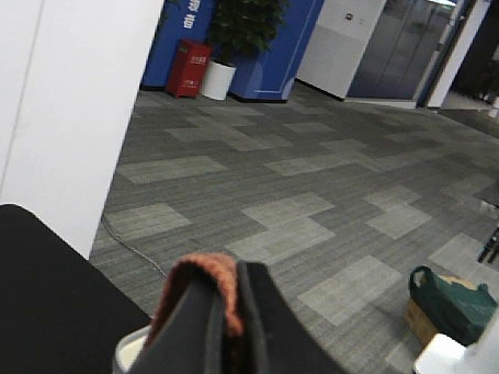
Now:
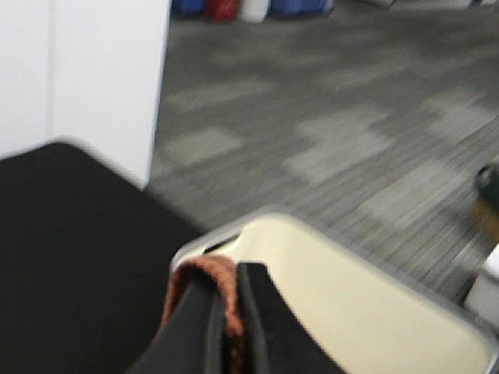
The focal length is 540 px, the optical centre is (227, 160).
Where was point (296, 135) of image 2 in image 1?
[243, 218]
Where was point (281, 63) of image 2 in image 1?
[235, 143]
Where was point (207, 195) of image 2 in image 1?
[149, 270]
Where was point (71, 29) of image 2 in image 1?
[40, 98]
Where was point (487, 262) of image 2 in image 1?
[415, 365]
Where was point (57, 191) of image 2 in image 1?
[1, 258]
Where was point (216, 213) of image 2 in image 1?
[156, 289]
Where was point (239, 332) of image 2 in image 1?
on the gripper
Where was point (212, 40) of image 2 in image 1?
[171, 113]
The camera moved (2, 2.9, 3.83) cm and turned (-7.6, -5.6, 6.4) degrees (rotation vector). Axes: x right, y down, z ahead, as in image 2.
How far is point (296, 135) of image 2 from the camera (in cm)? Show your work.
Match in image 1: (243, 218)
Lens distortion: small
Without the rotation = (243, 218) rotated by (7.6, 5.6, -6.4) degrees = (298, 141)
Shift in y = 141 - 135 = 6 px, too small to triangulate
Depth by eye ≈ 322.7 cm
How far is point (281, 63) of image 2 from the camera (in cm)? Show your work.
Match in image 1: (235, 143)
Lens distortion: small
Without the rotation = (235, 143) rotated by (7.6, 5.6, -6.4) degrees = (282, 67)
Shift in y = 67 - 63 = 4 px, too small to triangulate
Depth by eye ≈ 438.2 cm
